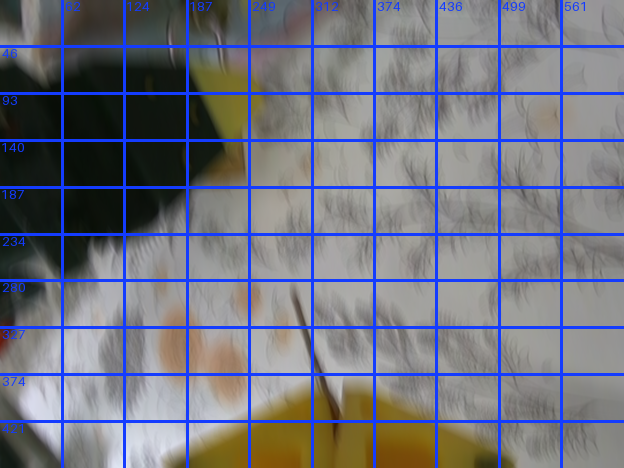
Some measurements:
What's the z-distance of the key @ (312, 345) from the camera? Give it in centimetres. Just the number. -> 18.6
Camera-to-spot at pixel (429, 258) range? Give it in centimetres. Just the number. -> 15.9
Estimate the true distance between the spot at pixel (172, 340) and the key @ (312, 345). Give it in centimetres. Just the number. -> 10.1
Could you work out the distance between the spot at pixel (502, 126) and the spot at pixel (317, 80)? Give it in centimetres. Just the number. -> 9.0
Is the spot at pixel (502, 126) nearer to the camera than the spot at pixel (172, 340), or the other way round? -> spot at pixel (502, 126)
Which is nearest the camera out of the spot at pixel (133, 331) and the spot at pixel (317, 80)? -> spot at pixel (317, 80)
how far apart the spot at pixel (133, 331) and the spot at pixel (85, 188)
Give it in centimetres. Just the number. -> 14.9
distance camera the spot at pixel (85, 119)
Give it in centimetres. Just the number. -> 15.6
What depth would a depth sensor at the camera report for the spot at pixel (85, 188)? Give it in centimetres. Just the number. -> 15.2
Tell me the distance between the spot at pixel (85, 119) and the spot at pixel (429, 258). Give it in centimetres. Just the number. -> 12.8
